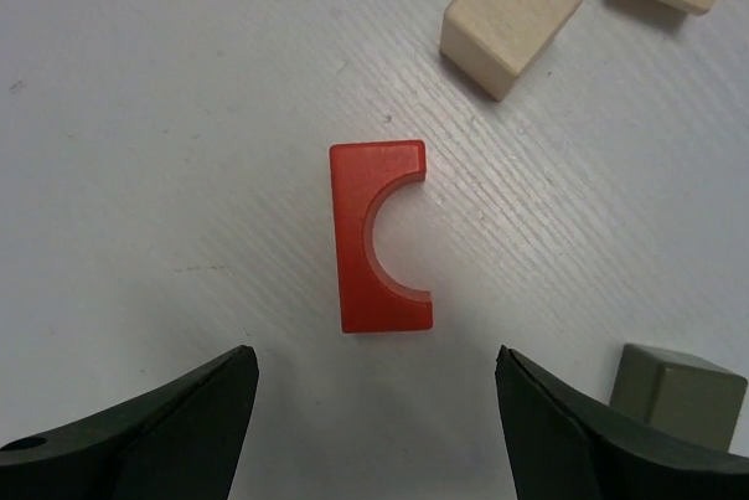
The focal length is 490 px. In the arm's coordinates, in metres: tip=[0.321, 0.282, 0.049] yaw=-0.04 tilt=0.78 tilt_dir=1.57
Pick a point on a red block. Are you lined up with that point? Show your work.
Red block: pixel (352, 236)
Spot straight below the gripper: (382, 338)
Offset right in the picture ≈ -0.008 m
Offset up in the picture ≈ 0.038 m
Picture right, in the arm's axes = (cos(yaw), sin(yaw)) = (cos(-0.04), sin(-0.04)) = (0.999, -0.040)
Picture up, in the arm's axes = (-sin(yaw), cos(yaw)) = (0.040, 0.999)
Move = offset right * picture right + offset up * picture up = -0.008 * (0.999, -0.040) + 0.038 * (0.040, 0.999) = (-0.006, 0.038) m
Goal = tip + move = (0.321, 0.282) + (-0.006, 0.038) = (0.315, 0.320) m
Length of the move = sqrt((-0.006)^2 + 0.038^2) = 0.038 m
Lined up (within 0.02 m)? 0.038 >= 0.02, so no
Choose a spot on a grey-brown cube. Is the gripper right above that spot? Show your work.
Grey-brown cube: pixel (678, 397)
Spot straight below the gripper: (382, 338)
Offset right in the picture ≈ 0.097 m
Offset up in the picture ≈ -0.012 m
Picture right, in the arm's axes = (cos(yaw), sin(yaw)) = (cos(-0.04), sin(-0.04)) = (0.999, -0.040)
Picture up, in the arm's axes = (-sin(yaw), cos(yaw)) = (0.040, 0.999)
Move = offset right * picture right + offset up * picture up = 0.097 * (0.999, -0.040) + (-0.012) * (0.040, 0.999) = (0.096, -0.016) m
Goal = tip + move = (0.321, 0.282) + (0.096, -0.016) = (0.417, 0.266) m
Length of the move = sqrt(0.096^2 + (-0.016)^2) = 0.097 m
Lined up (within 0.02 m)? 0.097 >= 0.02, so no
